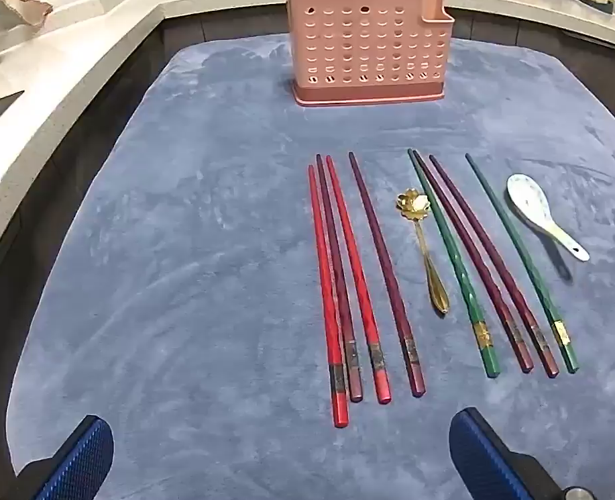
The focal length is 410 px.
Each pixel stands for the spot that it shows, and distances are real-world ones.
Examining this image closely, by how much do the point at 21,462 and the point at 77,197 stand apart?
0.369 m

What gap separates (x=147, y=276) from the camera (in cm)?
31.1

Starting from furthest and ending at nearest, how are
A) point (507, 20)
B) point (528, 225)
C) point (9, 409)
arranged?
point (507, 20)
point (528, 225)
point (9, 409)

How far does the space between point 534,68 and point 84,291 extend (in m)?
0.716

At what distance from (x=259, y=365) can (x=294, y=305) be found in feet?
0.169

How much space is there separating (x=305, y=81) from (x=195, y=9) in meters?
0.499

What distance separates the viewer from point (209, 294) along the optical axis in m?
0.298

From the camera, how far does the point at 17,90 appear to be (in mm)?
487

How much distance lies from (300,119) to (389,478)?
0.371m

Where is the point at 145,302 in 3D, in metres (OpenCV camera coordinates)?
(-0.123, 0.038, 0.295)

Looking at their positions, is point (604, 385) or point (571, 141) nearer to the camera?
point (604, 385)

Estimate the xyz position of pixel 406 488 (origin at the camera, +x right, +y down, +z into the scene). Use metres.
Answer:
(0.060, 0.134, 0.204)

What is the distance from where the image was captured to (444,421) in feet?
0.752

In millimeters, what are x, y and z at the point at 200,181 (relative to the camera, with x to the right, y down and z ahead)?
(-102, -67, 386)

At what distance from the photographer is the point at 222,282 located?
0.999ft

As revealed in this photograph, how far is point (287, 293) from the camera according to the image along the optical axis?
0.972ft

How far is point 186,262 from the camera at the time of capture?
1.045 ft

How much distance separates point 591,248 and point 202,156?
39.1 centimetres

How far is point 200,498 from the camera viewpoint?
0.203 meters

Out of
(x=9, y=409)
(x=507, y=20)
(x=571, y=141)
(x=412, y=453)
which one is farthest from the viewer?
(x=507, y=20)

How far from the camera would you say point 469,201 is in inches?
14.00

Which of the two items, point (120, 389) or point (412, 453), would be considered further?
point (120, 389)

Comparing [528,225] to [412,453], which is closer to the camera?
[412,453]
